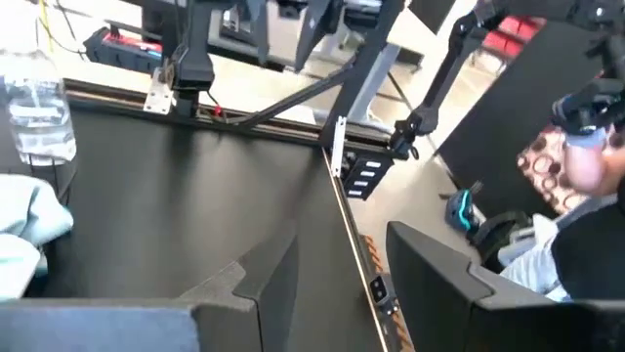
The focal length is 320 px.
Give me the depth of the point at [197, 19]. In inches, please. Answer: 23.3 in
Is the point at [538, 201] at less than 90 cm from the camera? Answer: no
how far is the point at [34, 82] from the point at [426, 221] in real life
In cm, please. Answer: 224.4 cm
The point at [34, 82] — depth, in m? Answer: 0.449 m
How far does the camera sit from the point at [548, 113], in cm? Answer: 207.7 cm
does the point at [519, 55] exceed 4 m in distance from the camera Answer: no
